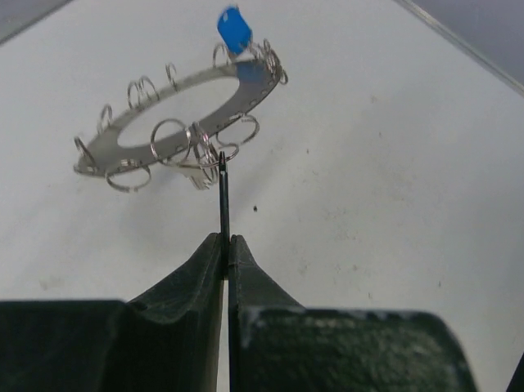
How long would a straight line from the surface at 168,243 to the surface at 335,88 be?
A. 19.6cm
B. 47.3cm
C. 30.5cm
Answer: C. 30.5cm
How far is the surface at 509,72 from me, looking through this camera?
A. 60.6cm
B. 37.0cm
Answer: A. 60.6cm
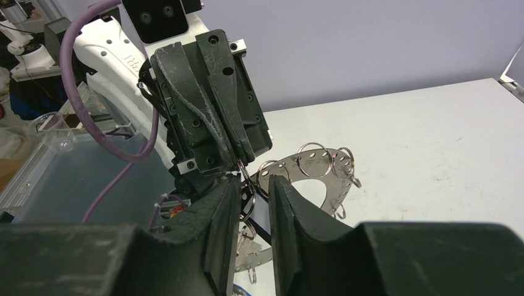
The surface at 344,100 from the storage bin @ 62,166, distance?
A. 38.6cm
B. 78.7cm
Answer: B. 78.7cm
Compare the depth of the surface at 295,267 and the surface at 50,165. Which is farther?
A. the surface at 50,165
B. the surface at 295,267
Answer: A. the surface at 50,165
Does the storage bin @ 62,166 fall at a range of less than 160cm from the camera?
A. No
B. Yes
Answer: B. Yes
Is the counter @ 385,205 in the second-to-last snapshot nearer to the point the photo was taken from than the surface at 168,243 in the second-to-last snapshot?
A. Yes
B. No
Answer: B. No
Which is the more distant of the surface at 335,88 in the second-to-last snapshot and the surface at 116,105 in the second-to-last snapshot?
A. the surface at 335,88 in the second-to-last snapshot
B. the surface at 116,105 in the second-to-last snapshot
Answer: A. the surface at 335,88 in the second-to-last snapshot
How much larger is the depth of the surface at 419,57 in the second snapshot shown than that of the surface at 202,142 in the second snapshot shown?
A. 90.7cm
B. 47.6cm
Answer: B. 47.6cm
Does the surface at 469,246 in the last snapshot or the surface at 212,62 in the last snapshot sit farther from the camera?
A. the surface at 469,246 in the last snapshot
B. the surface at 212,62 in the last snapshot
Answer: B. the surface at 212,62 in the last snapshot
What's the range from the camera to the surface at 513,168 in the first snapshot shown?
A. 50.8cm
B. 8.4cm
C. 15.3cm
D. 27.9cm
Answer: A. 50.8cm
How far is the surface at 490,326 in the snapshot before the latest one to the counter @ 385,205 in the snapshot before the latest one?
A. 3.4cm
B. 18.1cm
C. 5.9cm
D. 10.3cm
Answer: B. 18.1cm
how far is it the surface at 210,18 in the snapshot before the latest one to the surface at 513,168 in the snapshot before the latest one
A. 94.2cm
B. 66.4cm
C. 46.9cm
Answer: C. 46.9cm
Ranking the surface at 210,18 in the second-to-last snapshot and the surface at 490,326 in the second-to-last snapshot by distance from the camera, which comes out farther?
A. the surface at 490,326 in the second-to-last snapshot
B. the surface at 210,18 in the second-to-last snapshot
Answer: B. the surface at 210,18 in the second-to-last snapshot
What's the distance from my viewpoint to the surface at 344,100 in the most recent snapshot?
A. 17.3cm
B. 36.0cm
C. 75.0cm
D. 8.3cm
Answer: C. 75.0cm
